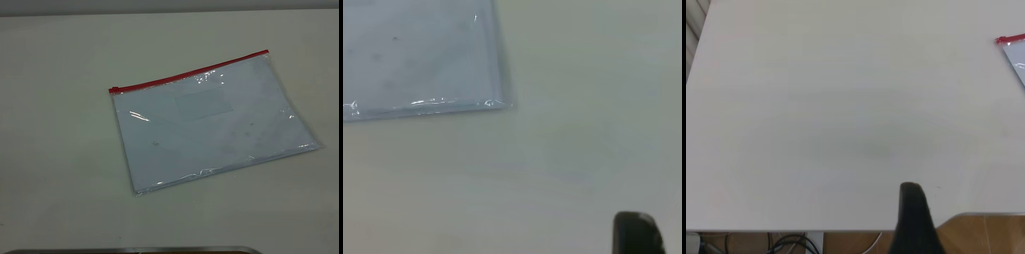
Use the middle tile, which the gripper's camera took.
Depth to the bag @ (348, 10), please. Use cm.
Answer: 52.1
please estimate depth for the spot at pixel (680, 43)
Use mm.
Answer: 525
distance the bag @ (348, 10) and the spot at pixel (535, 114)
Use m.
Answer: 0.184
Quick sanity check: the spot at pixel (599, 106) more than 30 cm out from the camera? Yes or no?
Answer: Yes
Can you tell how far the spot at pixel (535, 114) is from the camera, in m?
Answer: 0.489
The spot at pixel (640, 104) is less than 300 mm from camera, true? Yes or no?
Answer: No
